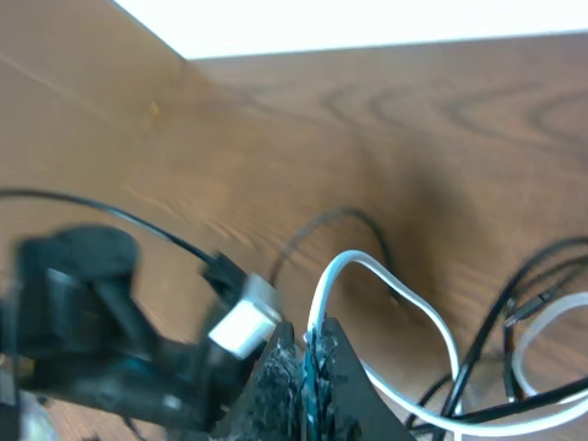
[INFO] range to pixel 349,271: 477 mm
[INFO] depth reading for pixel 32,251: 229 mm
[INFO] pixel 288,150 depth value: 620 mm
[INFO] excess range of pixel 428,219 relative to pixel 97,387: 184 mm
[INFO] range to pixel 16,226: 821 mm
